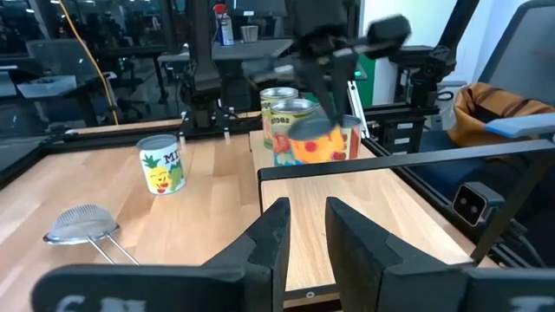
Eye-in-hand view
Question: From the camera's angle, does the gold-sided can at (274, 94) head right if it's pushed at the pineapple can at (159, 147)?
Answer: No.

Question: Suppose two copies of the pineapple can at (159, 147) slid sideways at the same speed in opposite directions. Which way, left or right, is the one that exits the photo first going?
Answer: Left.

